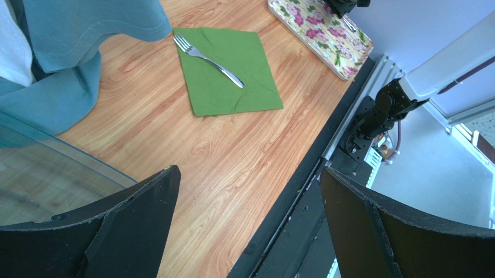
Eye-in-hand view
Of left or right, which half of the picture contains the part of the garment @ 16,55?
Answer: left
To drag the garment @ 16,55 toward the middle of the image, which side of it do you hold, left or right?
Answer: right
